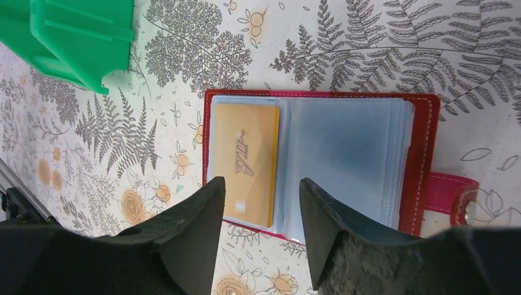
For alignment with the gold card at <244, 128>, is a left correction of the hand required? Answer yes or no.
Yes
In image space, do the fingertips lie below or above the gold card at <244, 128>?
Below
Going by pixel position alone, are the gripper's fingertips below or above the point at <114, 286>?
Above
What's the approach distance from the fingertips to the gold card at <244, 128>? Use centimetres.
Approximately 5.2 cm
